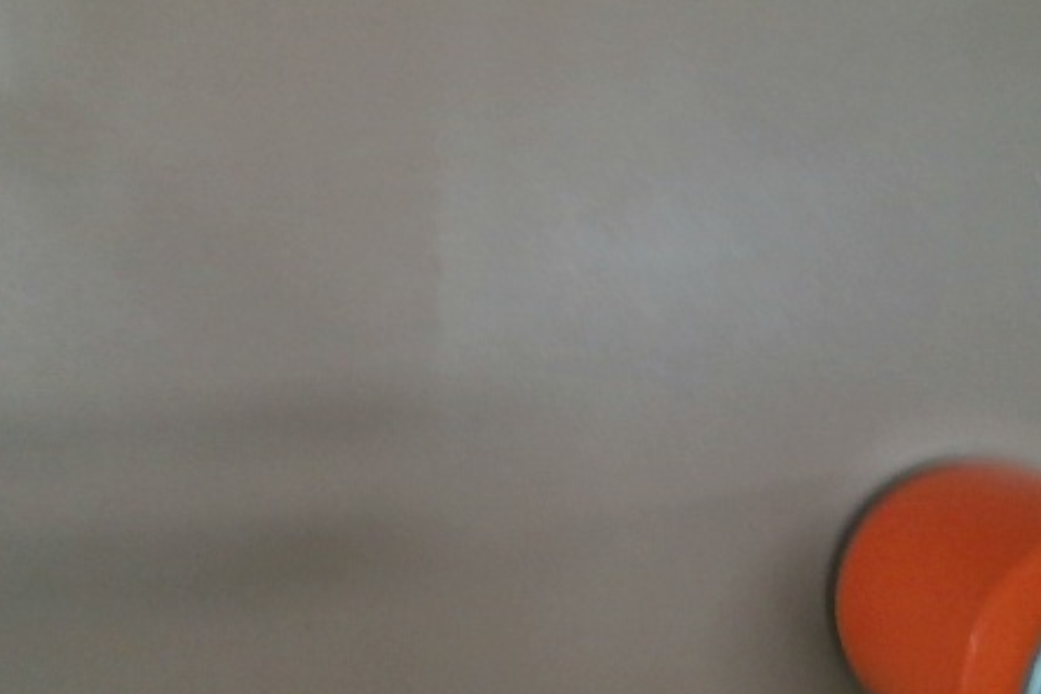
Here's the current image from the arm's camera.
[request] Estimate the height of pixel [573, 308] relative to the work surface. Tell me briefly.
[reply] It's 0.000 m up.
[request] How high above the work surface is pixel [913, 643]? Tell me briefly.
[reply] Its height is 0.114 m.
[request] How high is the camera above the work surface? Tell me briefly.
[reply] The camera is at 0.599 m.
